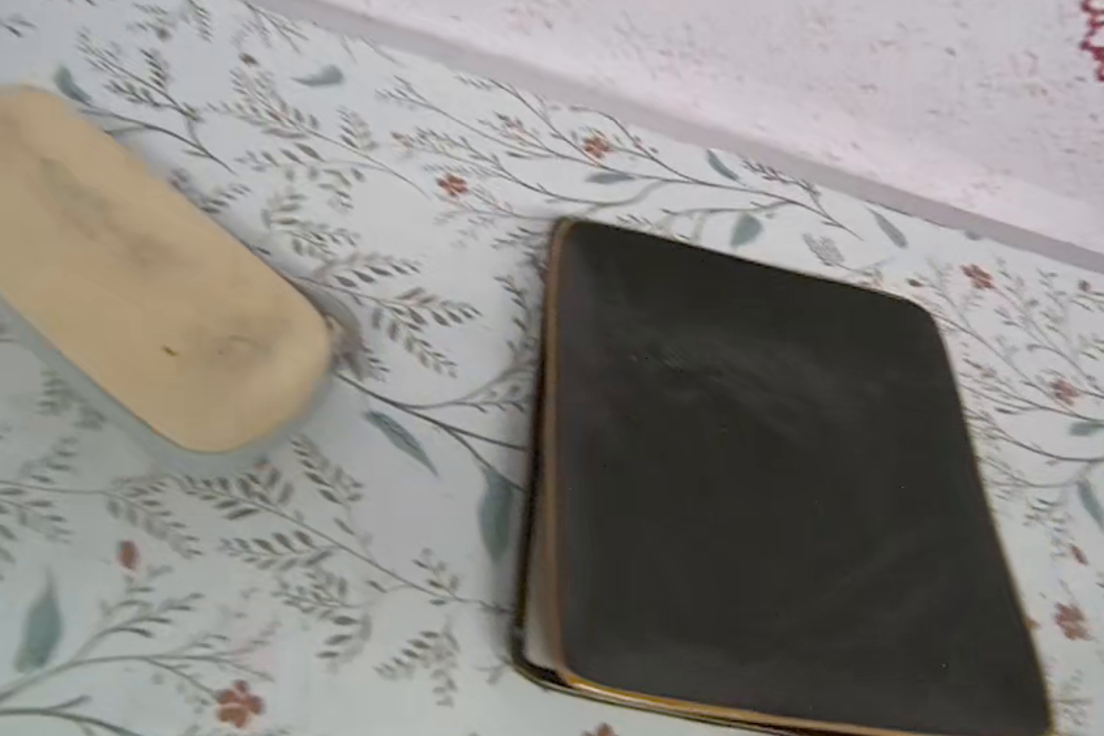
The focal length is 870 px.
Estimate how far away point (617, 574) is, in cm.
31.9
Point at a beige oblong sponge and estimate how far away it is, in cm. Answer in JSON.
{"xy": [95, 255], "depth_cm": 31.8}
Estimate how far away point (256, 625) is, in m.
0.306
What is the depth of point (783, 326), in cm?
41.5
